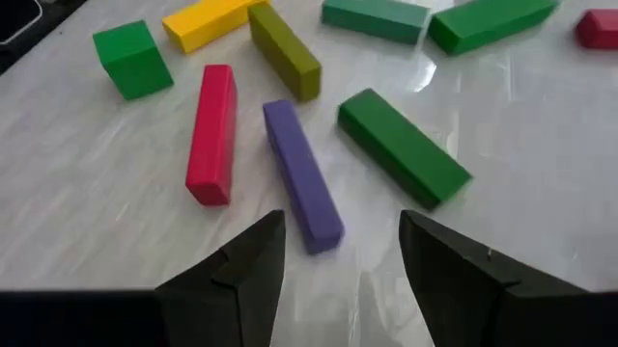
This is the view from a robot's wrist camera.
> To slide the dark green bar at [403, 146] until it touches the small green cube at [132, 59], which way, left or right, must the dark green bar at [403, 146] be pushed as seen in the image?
left
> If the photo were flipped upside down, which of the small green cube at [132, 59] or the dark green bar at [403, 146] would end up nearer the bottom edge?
the small green cube
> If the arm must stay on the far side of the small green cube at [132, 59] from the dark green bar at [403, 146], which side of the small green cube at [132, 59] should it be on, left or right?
left
